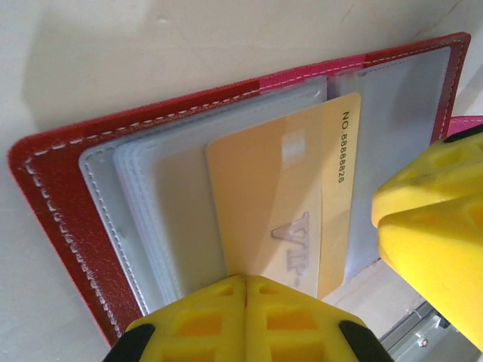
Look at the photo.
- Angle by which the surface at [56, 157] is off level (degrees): 18°
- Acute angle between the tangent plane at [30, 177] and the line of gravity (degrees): 63°
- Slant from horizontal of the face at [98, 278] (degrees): 16°
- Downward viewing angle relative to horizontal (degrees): 49°
